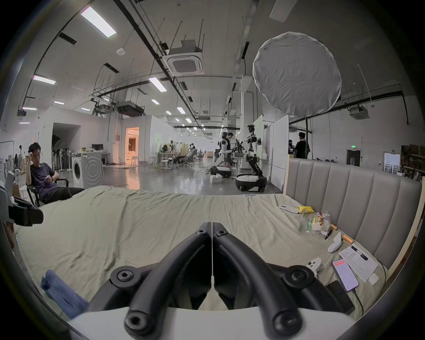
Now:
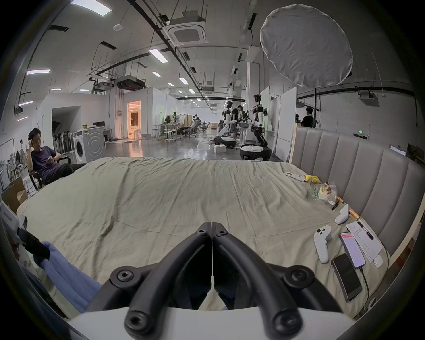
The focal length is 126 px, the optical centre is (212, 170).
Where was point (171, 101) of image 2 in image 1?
[168, 130]
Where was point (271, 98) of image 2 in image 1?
[265, 126]
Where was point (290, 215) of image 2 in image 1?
[283, 251]
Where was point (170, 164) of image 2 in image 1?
[167, 200]
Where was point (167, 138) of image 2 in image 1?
[164, 167]
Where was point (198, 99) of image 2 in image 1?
[195, 128]
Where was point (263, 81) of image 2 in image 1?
[256, 109]
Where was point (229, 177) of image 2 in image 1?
[225, 214]
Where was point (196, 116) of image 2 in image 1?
[193, 145]
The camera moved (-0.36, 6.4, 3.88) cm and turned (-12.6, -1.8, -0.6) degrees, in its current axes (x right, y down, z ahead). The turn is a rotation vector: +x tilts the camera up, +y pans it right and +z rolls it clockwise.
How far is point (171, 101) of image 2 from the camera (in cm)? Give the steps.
Match in image 1: (168, 130)
Lens distortion: too large to triangulate
Depth ≈ 659.1 cm
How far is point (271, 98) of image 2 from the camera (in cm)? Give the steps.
Match in image 1: (265, 126)
Lens distortion: too large to triangulate
Depth ≈ 351.7 cm
